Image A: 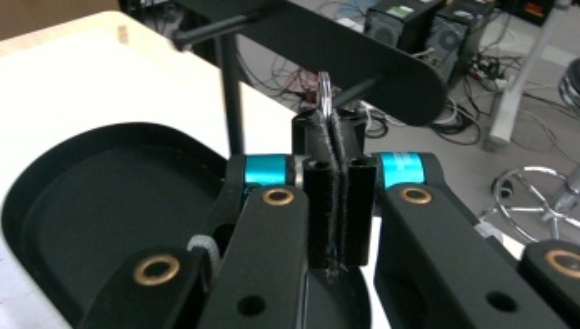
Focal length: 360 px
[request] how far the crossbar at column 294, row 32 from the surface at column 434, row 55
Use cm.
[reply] 153.6 cm.
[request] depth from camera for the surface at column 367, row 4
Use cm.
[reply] 229.8 cm.
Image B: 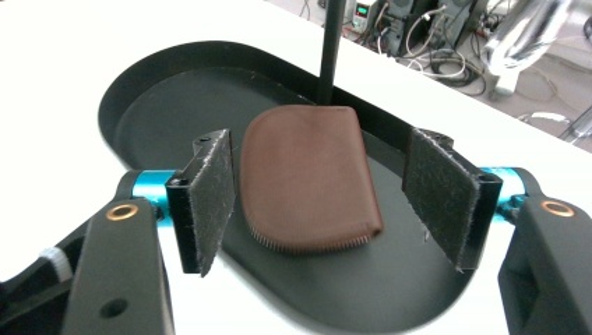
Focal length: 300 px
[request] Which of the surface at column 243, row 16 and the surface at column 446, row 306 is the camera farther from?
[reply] The surface at column 243, row 16.
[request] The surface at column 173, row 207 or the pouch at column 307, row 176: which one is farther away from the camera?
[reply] The pouch at column 307, row 176.
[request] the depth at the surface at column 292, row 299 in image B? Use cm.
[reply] 17.2 cm.
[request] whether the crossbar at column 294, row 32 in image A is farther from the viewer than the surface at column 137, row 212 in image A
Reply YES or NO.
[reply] NO.
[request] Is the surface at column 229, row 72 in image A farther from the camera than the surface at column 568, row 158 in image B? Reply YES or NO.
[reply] NO.
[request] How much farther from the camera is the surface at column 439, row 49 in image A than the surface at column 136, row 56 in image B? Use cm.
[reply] 116.9 cm.
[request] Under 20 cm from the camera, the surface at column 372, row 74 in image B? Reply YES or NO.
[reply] NO.
